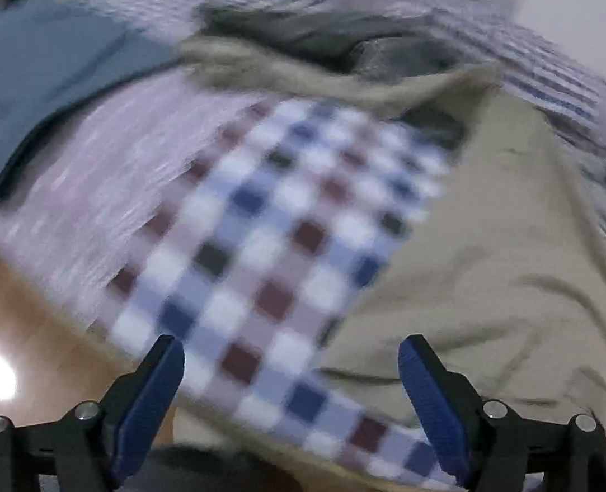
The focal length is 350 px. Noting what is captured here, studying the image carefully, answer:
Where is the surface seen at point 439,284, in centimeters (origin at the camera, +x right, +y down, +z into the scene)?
(9.7, 2.7, 23.0)

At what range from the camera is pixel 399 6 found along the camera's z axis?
735mm

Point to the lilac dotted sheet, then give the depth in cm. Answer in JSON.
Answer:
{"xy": [98, 174], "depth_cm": 22.3}

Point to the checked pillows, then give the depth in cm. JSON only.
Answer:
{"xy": [545, 46], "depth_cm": 76.5}

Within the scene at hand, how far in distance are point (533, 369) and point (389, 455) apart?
0.131 meters

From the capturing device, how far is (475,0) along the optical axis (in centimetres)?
78.7

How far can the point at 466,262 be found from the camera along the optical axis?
0.250 metres

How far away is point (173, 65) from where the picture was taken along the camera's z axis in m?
0.303

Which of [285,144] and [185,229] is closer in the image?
[185,229]

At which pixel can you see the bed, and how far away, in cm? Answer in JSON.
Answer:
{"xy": [261, 252], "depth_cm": 22.0}

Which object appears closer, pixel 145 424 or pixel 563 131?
pixel 145 424

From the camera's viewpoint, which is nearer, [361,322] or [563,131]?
[361,322]

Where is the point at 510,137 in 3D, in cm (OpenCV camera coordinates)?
(26.6, -13.8, 36.8)

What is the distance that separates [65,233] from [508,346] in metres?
0.336

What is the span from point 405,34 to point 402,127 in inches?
6.46

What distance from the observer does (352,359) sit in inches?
7.77

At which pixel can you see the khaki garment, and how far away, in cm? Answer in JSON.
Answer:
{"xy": [507, 298], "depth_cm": 23.8}

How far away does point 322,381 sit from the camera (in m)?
0.197

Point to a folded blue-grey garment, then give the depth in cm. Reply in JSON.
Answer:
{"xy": [32, 84], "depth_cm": 22.8}

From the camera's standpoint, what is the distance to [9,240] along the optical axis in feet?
0.672

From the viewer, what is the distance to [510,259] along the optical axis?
0.265 m

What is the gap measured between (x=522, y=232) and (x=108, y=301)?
36.0 cm
